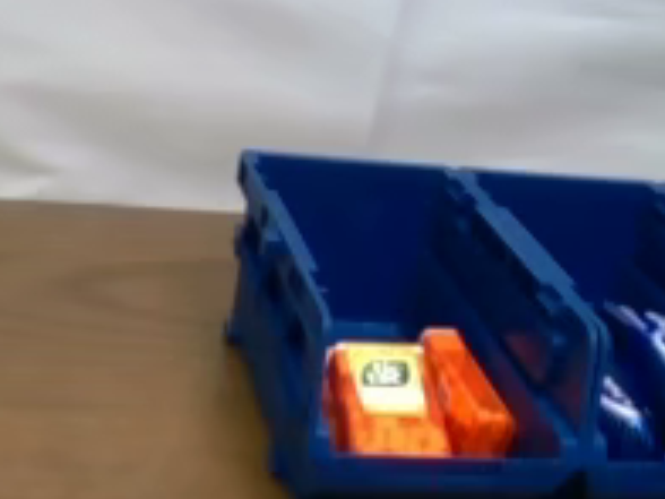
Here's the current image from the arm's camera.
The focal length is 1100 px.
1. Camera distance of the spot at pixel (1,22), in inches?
approx. 21.6 inches
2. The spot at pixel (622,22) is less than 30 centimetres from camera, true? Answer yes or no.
no
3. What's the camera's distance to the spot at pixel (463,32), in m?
approx. 0.616 metres
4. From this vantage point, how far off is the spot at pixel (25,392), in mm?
approx. 427 millimetres
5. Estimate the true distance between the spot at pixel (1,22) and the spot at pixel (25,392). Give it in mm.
approx. 214 millimetres
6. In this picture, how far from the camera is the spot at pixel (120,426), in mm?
approx. 421 millimetres
